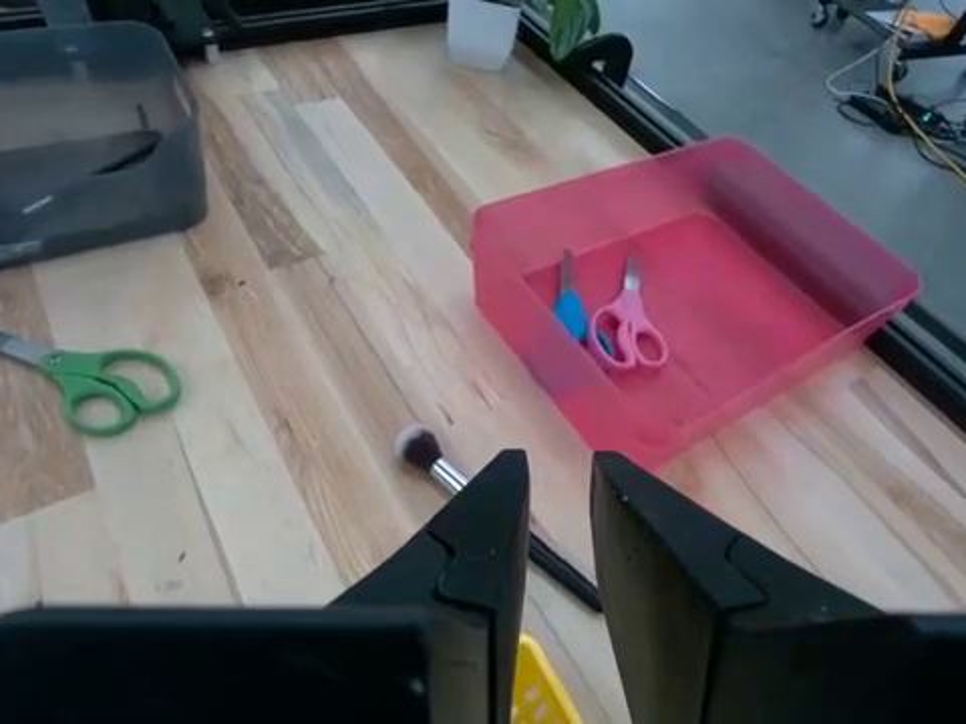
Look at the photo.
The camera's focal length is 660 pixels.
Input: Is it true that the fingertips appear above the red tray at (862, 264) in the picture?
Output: no
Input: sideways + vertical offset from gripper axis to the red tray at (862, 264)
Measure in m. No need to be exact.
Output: right by 0.25 metres, down by 0.04 metres
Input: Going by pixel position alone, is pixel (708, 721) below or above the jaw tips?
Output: below
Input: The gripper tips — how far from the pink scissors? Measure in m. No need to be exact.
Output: 0.34 metres
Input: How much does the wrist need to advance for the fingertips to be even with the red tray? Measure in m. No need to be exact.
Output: 0.37 metres
